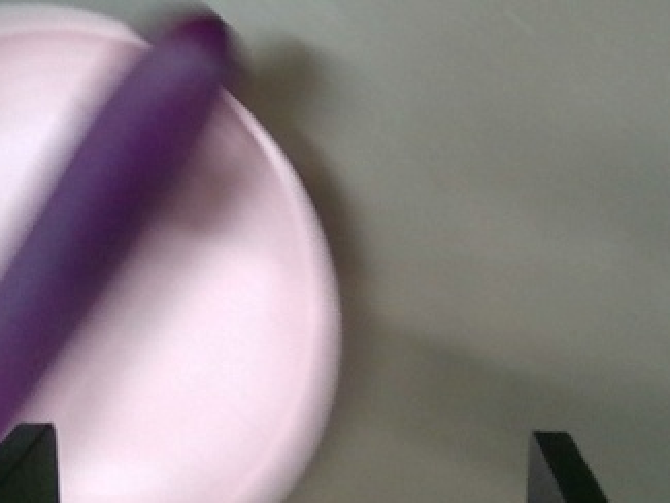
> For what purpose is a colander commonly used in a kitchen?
A colander is commonly used to drain water from foods such as pasta or washed vegetables.
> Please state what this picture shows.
The picture shows a long purple object resembling an eggplant over a pale pink plate on a plain greyish surface, with dark gripper fingers at the lower edge.
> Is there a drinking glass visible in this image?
No, there is not.
> Can you tell if the eggplant at x=62, y=258 is more than 10 centimetres away from the camera?
Yes.
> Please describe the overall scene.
A pale pink, round dish sits at the left on a plain greyish surface, with a long, glossy purple object that looks like an eggplant lying diagonally across it. The tips of two dark gripper fingers are visible along the bottom edge. The image is somewhat blurry, and soft shadows fall on the surface, which is otherwise empty at the right.
